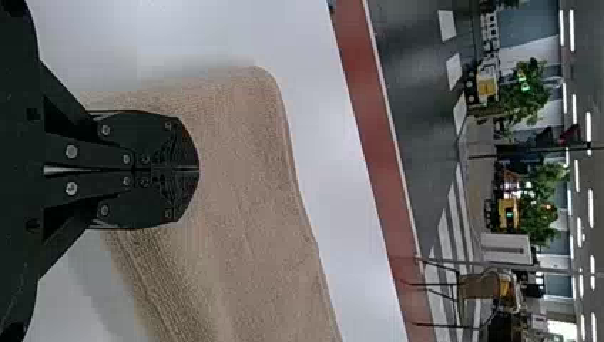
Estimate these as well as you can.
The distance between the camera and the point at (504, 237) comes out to 6.71 m.
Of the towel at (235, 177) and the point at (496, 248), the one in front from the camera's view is the towel at (235, 177).
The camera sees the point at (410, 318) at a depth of 3.10 m.
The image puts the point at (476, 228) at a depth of 7.21 m.
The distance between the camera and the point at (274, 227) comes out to 0.28 m.
